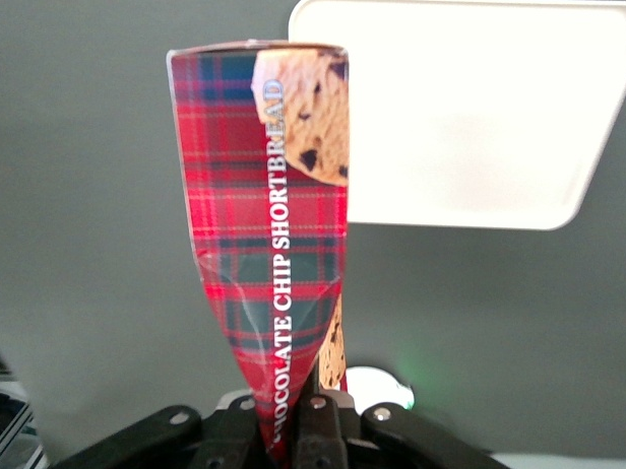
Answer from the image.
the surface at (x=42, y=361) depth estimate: 28 in
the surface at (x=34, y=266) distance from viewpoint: 24 in
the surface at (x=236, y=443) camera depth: 4 in
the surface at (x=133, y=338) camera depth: 26 in
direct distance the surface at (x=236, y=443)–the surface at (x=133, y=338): 26 in
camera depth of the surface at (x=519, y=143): 19 in
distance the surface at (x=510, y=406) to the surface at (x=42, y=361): 33 in
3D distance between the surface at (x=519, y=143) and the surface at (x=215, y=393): 25 in
